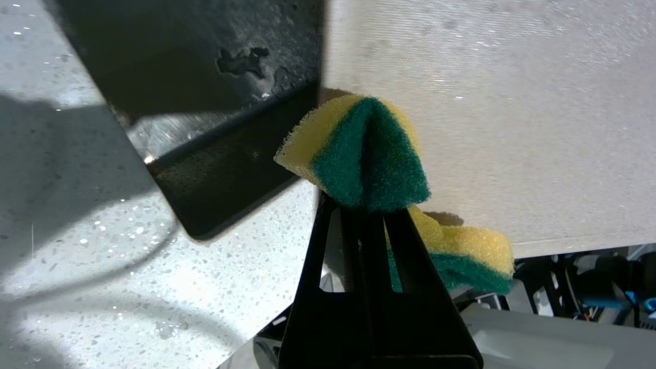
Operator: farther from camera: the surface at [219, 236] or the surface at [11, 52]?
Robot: the surface at [219, 236]
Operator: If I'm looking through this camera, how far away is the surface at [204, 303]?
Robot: 274 mm
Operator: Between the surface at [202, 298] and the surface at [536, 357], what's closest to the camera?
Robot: the surface at [202, 298]
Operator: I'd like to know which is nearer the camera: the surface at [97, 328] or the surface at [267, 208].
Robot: the surface at [97, 328]
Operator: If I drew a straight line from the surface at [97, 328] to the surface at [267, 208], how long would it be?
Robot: 140 mm
